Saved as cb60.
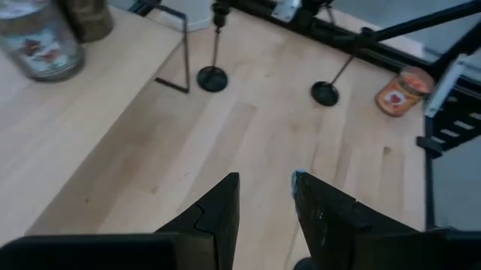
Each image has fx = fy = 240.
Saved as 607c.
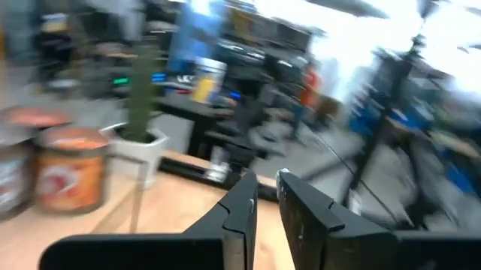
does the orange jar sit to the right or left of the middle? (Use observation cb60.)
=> right
